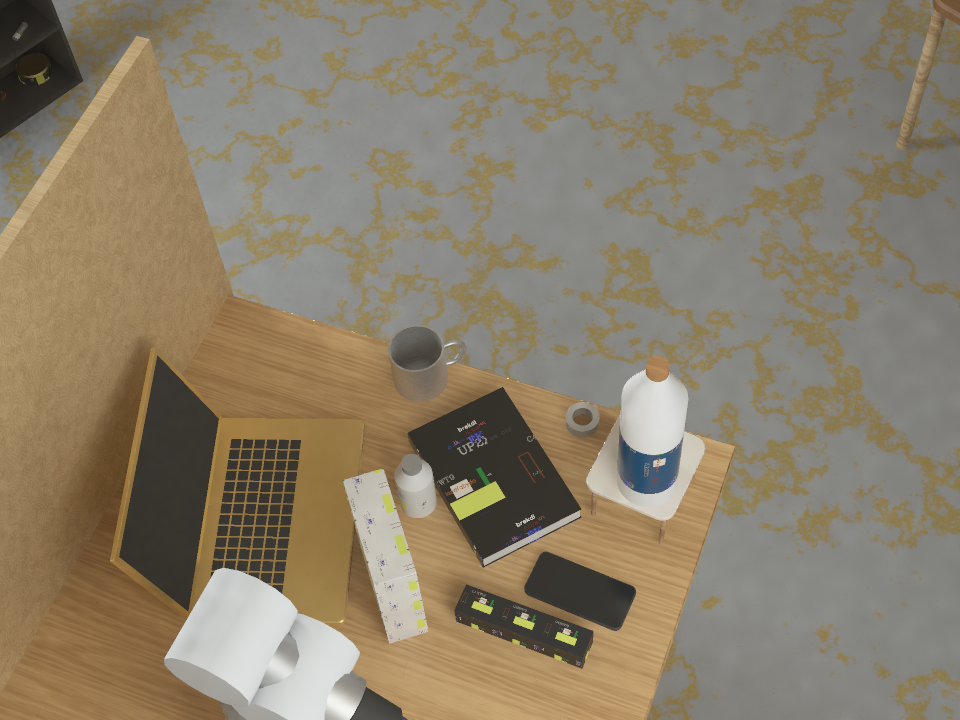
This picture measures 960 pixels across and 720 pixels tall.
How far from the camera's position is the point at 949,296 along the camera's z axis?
3211 millimetres

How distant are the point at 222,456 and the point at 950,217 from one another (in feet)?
5.990

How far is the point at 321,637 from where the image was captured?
1691 mm

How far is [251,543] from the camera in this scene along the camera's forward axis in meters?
2.246

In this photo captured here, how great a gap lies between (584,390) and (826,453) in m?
0.512

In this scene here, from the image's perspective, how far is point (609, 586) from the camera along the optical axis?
7.162ft

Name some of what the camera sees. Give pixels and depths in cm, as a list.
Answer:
- bottle (651, 434): 196.6 cm
- box (524, 626): 211.9 cm

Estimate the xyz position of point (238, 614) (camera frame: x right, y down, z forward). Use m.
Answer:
(-0.264, 0.278, 1.624)

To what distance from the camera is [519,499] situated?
2.245 m

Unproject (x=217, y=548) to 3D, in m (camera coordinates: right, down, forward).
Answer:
(-0.396, 0.285, 2.244)

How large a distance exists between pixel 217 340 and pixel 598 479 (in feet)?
2.318

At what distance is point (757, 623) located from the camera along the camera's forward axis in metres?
2.830

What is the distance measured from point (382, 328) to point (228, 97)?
0.801m

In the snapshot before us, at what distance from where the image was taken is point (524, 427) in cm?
231.2

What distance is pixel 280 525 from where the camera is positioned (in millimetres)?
2260

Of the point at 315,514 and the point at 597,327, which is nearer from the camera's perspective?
the point at 315,514

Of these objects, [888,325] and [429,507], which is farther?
[888,325]
